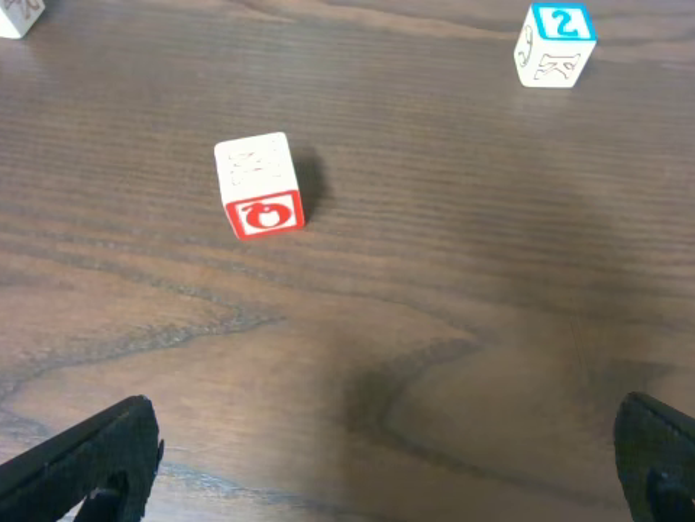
**Question:** need distance the picture block seen at <261, 184> to the point at <617, 168>
**Answer:** 17.2 centimeters

**Question:** The picture block seen at <261, 184>: less than 10 centimeters from camera? True or false?
**Answer:** False

**Question:** Between the point at <617, 168> and the point at <342, 461>, which is nearer the lens?
**Answer:** The point at <342, 461>

**Question:** How far from the camera would you say the point at <148, 232> is?
**Answer:** 21.1 centimeters

**Question:** Is the point at <18, 400> farther from the camera than the point at <78, 226>? True or false?
**Answer:** False

